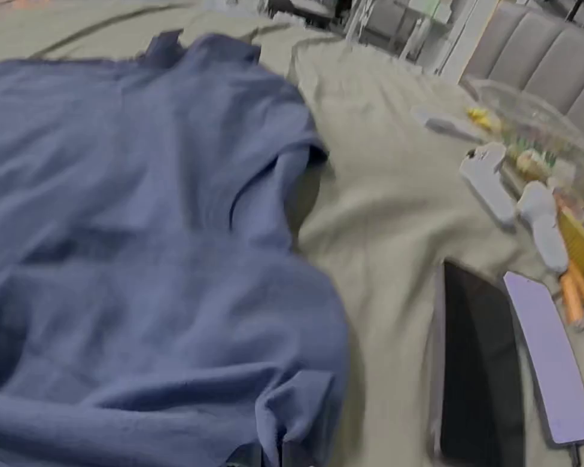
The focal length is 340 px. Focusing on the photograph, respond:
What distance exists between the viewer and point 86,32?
18.51 inches

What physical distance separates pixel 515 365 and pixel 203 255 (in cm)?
22.6

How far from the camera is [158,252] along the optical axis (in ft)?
0.59

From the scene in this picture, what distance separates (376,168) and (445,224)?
0.286 ft

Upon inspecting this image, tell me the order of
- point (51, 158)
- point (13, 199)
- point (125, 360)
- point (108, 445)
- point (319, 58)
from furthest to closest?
1. point (319, 58)
2. point (51, 158)
3. point (13, 199)
4. point (125, 360)
5. point (108, 445)

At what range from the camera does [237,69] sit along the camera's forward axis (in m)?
0.42

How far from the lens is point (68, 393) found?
114 millimetres

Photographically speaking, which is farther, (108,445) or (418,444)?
(418,444)

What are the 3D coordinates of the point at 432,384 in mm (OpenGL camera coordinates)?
(83, -84, -173)

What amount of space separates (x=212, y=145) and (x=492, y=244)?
0.28 meters

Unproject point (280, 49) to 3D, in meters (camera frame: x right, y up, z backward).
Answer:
(-0.016, 0.342, -0.580)

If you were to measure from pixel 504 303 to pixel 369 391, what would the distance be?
0.535ft

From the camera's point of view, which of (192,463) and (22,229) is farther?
(22,229)

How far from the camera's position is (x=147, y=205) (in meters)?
0.20

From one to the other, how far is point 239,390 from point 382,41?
5.33 m

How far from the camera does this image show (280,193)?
0.773ft

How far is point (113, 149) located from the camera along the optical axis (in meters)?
0.24

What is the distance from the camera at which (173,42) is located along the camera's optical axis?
0.40m

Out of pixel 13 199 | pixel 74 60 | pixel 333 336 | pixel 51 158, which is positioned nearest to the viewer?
pixel 333 336

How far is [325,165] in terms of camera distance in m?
0.31

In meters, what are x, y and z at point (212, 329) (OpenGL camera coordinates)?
(-0.036, -0.043, -0.148)

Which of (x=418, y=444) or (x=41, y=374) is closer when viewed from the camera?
(x=41, y=374)

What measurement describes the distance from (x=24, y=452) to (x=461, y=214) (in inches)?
15.36
